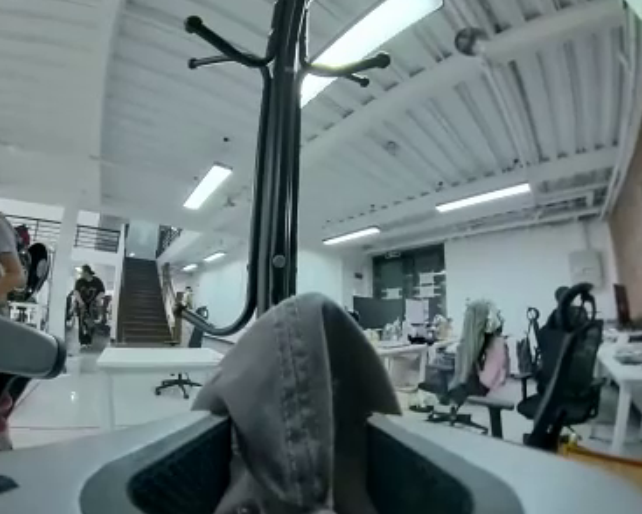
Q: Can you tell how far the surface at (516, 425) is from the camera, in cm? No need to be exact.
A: Depth: 184 centimeters.
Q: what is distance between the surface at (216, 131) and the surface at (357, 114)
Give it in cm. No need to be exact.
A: It comes to 141 centimeters.
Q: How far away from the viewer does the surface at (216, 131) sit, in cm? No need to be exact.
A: Maybe 249 centimeters.
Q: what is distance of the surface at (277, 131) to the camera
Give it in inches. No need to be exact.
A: 11 inches.
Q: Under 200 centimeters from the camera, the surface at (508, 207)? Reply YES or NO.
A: NO.
